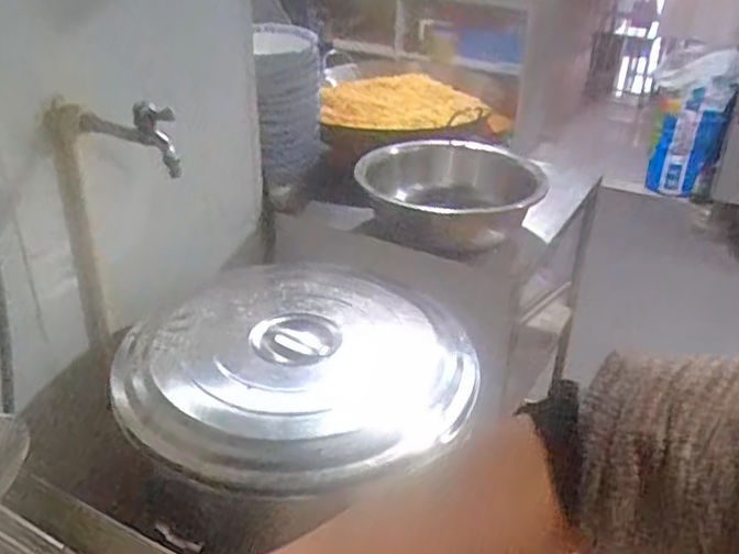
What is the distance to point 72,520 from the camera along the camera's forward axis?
0.88 meters

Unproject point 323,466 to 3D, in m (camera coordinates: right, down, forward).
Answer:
(-0.056, 0.232, 0.889)

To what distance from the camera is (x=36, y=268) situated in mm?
1088

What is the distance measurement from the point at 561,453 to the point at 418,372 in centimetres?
84.1

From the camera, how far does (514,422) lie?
38.9cm

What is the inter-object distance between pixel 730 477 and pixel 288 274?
1.01 metres

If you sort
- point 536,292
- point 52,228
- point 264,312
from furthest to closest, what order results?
point 536,292 > point 264,312 > point 52,228

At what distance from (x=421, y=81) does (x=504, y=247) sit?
67.6cm

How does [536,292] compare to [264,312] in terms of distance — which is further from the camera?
[536,292]

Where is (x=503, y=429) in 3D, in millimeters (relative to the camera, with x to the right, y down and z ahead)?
(71, 81, 384)

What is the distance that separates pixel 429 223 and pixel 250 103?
426 millimetres

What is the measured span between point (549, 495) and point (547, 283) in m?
1.55

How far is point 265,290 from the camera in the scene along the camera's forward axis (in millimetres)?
1221

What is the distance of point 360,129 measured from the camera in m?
1.75

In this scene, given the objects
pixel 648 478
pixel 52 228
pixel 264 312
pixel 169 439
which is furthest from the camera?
pixel 264 312

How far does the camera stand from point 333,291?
121.1cm

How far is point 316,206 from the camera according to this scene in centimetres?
157.1

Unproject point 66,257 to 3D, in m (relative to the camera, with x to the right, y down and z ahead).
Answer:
(-0.459, -0.029, 1.100)

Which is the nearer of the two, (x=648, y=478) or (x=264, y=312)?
(x=648, y=478)

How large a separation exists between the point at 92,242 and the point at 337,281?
391 mm

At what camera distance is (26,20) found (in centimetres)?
96.3

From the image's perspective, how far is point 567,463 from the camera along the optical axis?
0.35 meters
